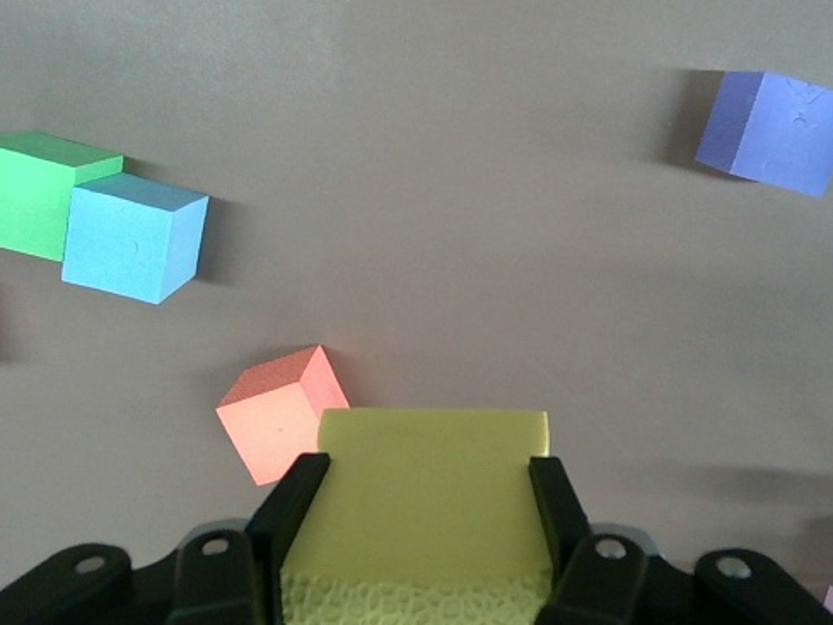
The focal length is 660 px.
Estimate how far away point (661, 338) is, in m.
0.480
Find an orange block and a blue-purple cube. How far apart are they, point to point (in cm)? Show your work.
Orange block: pixel (279, 414), depth ≈ 42.3 cm
Blue-purple cube: pixel (775, 132), depth ≈ 38.0 cm
Offset across the image ≈ 34.5 cm
Depth offset = 42.3 - 38.0 = 4.3 cm
Total distance = sqrt(offset across the image^2 + depth offset^2) = sqrt(34.5^2 + 4.3^2) = 34.8 cm
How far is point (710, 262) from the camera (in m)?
0.465
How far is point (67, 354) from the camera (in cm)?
47.5
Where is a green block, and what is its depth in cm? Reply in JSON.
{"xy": [26, 192], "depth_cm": 38.3}
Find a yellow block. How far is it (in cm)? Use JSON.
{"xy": [432, 501], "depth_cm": 14.0}
